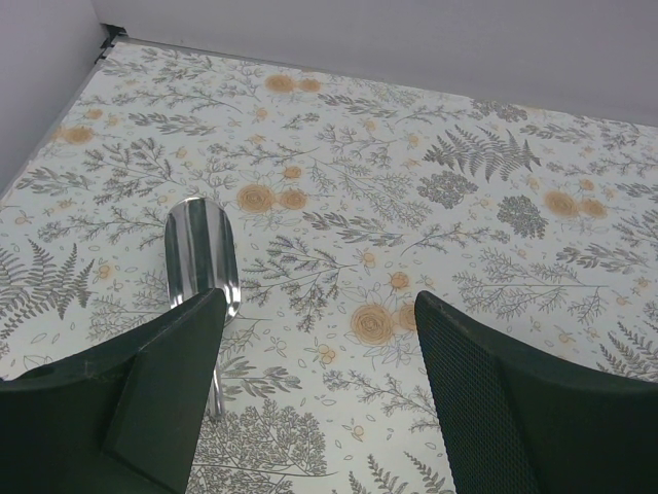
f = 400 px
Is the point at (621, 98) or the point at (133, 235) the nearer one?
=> point at (133, 235)
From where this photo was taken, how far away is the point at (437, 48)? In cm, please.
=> 55
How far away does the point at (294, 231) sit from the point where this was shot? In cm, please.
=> 42
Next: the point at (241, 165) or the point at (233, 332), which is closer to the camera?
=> point at (233, 332)
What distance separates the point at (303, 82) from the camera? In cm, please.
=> 55
